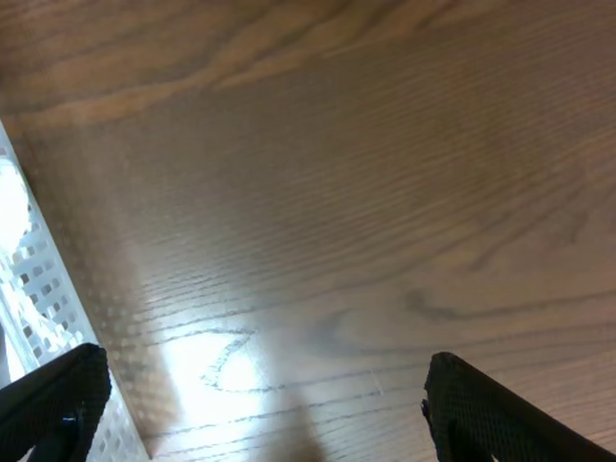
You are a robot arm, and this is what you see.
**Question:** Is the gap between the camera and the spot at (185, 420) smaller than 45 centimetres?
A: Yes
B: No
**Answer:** A: Yes

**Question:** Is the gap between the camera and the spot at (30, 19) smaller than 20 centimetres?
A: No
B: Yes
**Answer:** A: No

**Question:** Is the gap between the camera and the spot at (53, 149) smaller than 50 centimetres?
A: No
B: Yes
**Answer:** B: Yes

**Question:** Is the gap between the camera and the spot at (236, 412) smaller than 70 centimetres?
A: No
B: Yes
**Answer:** B: Yes

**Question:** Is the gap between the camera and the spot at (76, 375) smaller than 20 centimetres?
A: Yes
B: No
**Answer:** A: Yes

